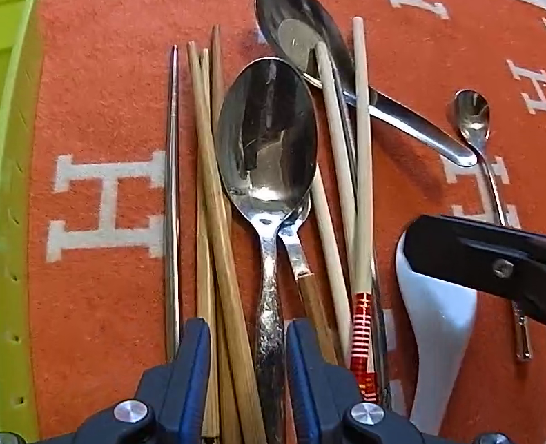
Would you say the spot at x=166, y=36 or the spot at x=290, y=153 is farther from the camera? The spot at x=166, y=36.
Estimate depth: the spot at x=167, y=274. That's 14.7 cm.
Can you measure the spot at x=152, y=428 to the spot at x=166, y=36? Somewhere around 17.5 cm.
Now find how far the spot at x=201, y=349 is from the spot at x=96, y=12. 17.7 cm
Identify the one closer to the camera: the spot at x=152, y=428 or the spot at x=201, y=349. Should be the spot at x=152, y=428.
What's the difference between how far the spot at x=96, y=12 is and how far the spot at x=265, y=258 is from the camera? The gap is 3.3 cm.
